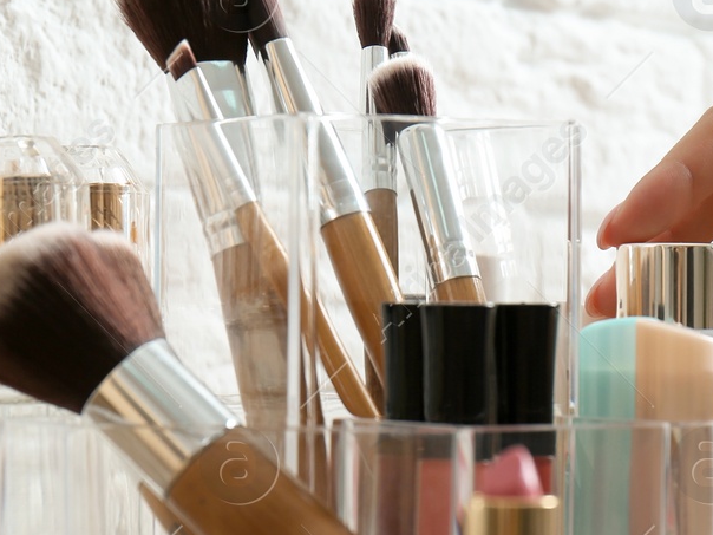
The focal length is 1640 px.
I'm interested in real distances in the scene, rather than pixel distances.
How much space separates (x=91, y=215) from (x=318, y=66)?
0.21 m

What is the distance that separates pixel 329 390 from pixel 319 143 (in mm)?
71

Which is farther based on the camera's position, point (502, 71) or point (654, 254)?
point (502, 71)

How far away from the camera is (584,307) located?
27.5 inches

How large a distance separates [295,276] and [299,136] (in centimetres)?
4

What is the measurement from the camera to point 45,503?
0.47 metres

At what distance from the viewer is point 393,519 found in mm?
410

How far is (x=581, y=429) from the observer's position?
1.47ft

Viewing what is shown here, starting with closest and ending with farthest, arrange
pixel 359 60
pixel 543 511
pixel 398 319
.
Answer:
pixel 543 511
pixel 398 319
pixel 359 60

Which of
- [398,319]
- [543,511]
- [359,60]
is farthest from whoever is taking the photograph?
[359,60]

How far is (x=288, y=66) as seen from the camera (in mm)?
507

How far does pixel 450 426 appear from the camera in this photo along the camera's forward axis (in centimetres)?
42

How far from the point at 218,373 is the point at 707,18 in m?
0.37

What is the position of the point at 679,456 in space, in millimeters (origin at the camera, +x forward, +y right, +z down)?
(452, 90, 53)

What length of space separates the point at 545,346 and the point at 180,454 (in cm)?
10

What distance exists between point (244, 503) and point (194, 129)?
0.42ft

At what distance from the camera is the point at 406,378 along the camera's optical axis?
1.42 ft

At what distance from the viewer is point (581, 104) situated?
2.55 feet

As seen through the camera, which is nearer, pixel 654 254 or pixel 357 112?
pixel 654 254

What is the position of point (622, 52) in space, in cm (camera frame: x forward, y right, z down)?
(78, 13, -10)

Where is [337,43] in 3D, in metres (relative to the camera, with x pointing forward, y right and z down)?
(0.71, -0.01, -0.10)

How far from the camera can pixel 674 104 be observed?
80 centimetres

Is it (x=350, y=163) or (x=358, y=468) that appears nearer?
(x=358, y=468)
